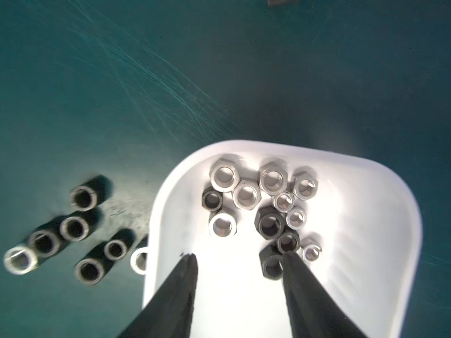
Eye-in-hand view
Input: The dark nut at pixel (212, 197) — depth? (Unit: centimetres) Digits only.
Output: 16
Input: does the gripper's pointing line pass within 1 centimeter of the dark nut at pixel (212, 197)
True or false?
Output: False.
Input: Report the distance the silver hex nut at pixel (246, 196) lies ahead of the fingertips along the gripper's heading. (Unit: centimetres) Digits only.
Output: 7
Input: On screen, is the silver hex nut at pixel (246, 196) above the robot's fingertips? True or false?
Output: True.
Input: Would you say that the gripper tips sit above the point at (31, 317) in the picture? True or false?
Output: True.
